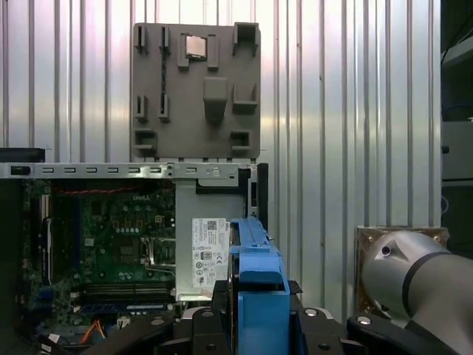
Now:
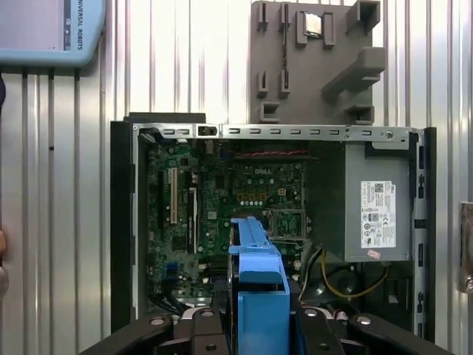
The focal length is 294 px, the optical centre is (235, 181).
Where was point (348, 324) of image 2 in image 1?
on the gripper
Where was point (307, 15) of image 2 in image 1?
[189, 37]
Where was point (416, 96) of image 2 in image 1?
[309, 118]
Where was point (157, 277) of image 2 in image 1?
[32, 305]
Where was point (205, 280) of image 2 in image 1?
[75, 309]
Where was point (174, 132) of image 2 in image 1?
out of view
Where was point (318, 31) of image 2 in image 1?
[202, 53]
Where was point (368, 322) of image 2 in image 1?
on the gripper
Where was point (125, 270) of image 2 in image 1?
out of view
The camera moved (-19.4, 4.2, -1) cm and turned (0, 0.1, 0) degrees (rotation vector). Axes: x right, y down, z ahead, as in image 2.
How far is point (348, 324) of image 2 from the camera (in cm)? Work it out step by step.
Match in image 1: it moves with the camera, so can't triangulate
Depth by eye ≈ 11.2 cm
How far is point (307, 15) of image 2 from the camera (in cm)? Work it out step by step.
Match in image 1: (189, 37)
Lens distortion: small
Corrected for the turn = (189, 37) rotated by (0, -0.1, 0) degrees = (188, 37)
Shift in x = 188 - 307 = -119 px
Pixels from centre = 188 - 235 = -47 px
Depth = (focal length * move right - pixels from centre * move ahead) / shift = (294 * (-19.4) - (-47) * (-1)) / (-119) = (-5703.6 - 47) / (-119) = -5750.6 / (-119) = 48.3 cm
